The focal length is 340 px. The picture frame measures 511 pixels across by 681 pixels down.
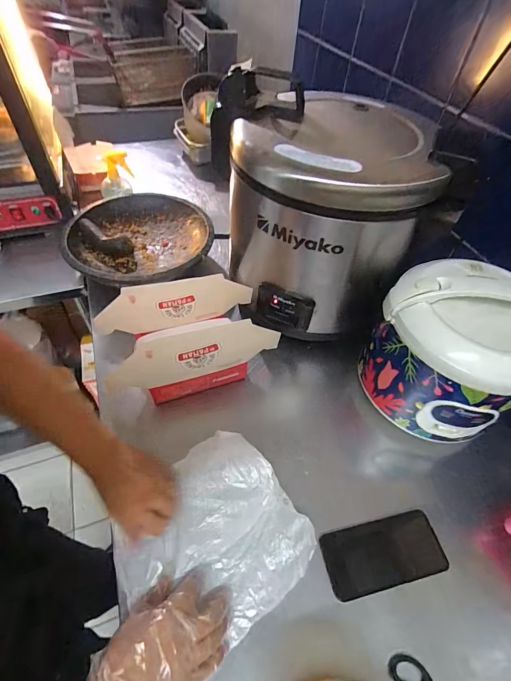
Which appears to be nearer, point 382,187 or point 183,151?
point 382,187

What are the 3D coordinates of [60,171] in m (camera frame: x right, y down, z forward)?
(-0.520, -0.450, 0.896)

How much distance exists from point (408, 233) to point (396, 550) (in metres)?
0.479

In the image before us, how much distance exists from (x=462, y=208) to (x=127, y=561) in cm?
69.5

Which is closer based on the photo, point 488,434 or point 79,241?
point 488,434

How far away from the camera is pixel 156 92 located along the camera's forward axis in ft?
4.798

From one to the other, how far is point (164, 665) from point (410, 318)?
0.508 meters

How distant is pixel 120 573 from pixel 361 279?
58.9 cm

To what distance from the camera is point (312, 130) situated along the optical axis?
0.565 meters

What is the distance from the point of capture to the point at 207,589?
1.467ft

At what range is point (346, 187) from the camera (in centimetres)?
45.6

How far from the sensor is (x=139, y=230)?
872 mm

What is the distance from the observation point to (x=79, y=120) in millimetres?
1431

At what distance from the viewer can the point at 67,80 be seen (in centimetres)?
166.6

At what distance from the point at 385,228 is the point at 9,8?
3.409 ft

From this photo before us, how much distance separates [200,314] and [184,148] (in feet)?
2.836

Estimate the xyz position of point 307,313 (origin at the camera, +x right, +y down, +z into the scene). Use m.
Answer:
(0.096, -0.051, 0.628)

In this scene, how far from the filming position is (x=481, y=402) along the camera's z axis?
1.518 feet

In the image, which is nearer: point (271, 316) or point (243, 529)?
point (243, 529)

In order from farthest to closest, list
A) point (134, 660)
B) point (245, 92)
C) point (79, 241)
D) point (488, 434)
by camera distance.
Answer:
point (79, 241)
point (488, 434)
point (245, 92)
point (134, 660)

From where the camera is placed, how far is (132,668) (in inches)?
13.62

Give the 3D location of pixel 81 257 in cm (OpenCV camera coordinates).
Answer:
(-39.7, -19.1, 76.9)

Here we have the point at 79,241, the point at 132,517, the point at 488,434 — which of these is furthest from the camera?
the point at 79,241
